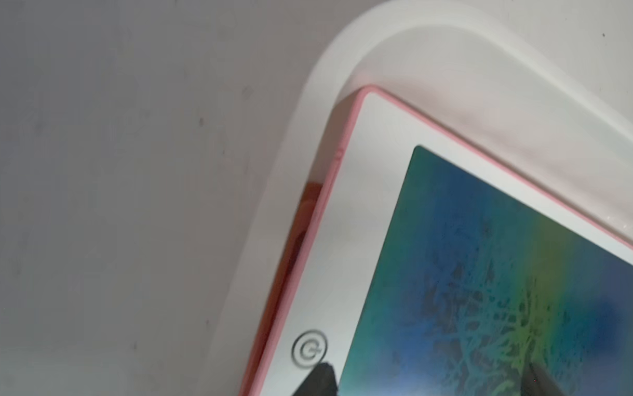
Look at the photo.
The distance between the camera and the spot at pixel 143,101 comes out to 142 millimeters.
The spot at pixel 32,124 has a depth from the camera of 134 millimeters.
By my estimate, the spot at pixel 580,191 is 185 millimeters from the camera.
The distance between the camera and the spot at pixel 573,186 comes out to 182 millimeters.
